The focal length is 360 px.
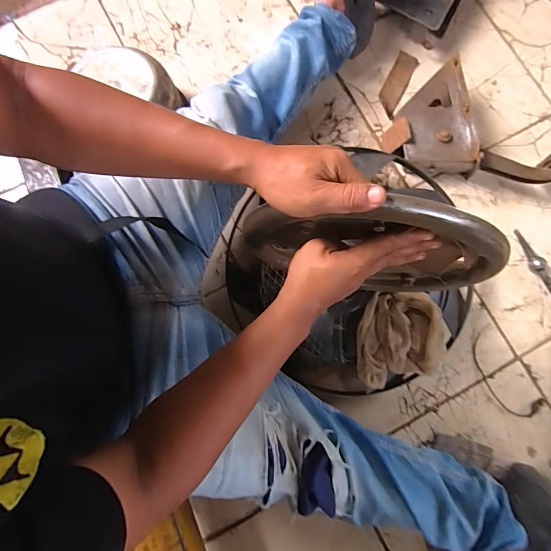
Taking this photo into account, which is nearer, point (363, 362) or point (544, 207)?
point (363, 362)

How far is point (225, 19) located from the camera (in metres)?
0.808

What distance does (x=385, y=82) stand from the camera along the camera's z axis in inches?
31.14

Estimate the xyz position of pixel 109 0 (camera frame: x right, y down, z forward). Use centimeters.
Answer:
(-38.0, -63.1, 81.5)

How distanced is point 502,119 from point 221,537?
1019 mm

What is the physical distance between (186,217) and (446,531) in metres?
0.610

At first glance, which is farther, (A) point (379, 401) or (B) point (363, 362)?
(A) point (379, 401)

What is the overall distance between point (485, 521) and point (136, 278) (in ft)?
2.086

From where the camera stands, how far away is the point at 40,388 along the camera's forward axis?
0.271m

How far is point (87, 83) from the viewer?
1.009ft

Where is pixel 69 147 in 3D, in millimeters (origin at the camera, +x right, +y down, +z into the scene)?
(-180, -113, 319)

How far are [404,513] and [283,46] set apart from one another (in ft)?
2.708

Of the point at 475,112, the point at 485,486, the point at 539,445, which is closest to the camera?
the point at 485,486

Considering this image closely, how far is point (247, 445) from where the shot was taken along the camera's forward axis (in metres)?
0.478

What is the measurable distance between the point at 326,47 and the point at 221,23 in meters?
0.282

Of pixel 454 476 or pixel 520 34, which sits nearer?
pixel 454 476

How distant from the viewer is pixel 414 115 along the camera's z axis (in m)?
0.716

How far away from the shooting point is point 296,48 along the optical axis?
676mm

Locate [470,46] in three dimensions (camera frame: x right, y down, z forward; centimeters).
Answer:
(44.3, -52.3, 79.0)

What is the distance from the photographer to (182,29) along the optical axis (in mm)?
805

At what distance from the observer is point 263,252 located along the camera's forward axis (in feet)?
1.653

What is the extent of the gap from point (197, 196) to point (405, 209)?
1.092 ft

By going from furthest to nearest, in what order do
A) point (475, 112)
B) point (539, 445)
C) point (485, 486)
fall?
point (475, 112), point (539, 445), point (485, 486)
